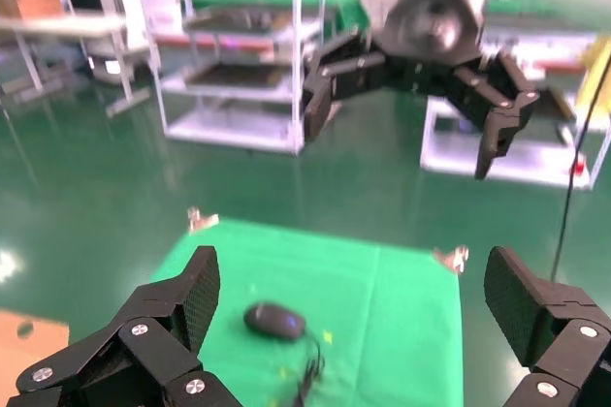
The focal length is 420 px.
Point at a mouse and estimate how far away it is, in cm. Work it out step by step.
Location: (272, 320)
Endpoints: (246, 312), (304, 327)
Apparent size = sqrt((304 - 246)**2 + (327 - 312)**2) = 60 px
Actual size ~ 9.2 cm
Distance = focal length * actual size / apparent size = 420 * 9.2 / 60 = 64.4 cm
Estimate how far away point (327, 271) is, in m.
0.77
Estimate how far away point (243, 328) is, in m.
0.67
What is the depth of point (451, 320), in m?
0.69
